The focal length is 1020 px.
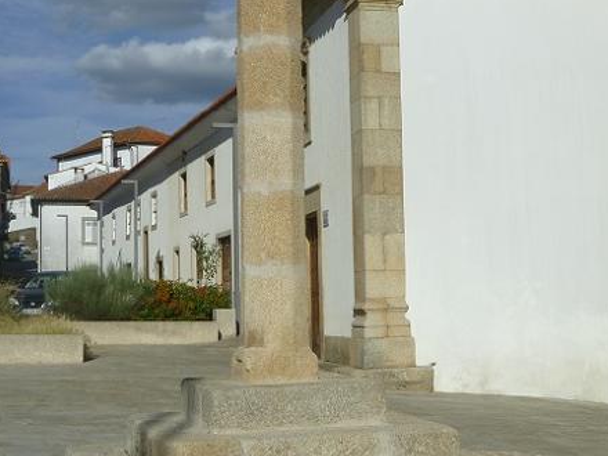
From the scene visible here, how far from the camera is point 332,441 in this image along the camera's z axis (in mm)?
5468

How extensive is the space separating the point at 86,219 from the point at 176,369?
42.5m

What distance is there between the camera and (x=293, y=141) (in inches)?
243

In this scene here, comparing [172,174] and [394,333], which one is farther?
[172,174]

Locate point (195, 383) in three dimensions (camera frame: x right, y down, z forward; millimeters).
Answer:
(-627, 897, 5879)

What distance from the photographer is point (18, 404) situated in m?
10.2

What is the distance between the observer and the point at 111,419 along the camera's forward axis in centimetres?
934

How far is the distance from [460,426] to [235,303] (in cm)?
1335

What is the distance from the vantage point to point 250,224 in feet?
19.9

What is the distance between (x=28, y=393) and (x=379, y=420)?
626cm

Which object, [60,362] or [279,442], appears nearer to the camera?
[279,442]

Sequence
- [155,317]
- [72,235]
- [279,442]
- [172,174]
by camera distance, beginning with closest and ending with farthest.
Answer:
[279,442]
[155,317]
[172,174]
[72,235]

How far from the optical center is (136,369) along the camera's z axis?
46.0 ft

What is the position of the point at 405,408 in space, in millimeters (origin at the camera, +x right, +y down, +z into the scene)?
(1034, 1841, 10499)

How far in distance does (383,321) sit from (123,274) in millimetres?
9159

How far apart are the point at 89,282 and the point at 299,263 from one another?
569 inches

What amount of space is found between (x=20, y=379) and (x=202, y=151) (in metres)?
14.9

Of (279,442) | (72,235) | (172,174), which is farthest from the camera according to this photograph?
(72,235)

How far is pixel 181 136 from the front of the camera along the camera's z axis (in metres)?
26.3

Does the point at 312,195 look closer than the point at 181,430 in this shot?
No

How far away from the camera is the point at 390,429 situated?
571 centimetres

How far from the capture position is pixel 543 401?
12.2 metres

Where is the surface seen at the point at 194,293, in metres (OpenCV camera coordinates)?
(-2.29, 1.37, 21.19)
